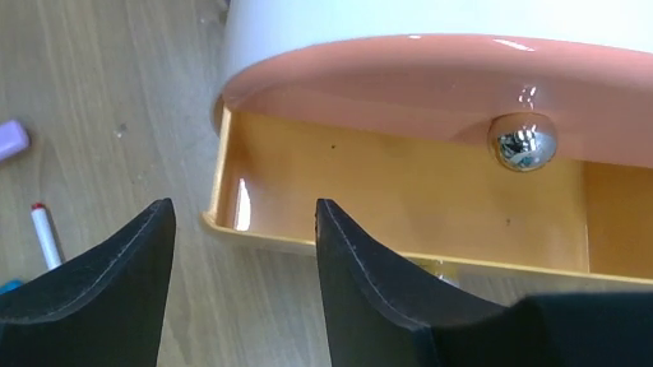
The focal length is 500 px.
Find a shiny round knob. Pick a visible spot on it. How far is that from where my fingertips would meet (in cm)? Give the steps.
Where the fingertips would meet: at (243, 211), depth ≈ 14.9 cm
Shiny round knob: at (522, 136), depth ≈ 17.4 cm
Ahead = object depth − fingertip depth = 17.4 − 14.9 = 2.5 cm
Right of the fingertips ≈ 9.6 cm
Down from the fingertips ≈ -2.3 cm
Distance = √(ahead² + right² + down²) = √(2.5² + 9.6² + (-2.3)²) = 10.2 cm
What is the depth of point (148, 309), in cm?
11.4
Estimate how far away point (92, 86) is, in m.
0.390
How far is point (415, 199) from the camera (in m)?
0.290
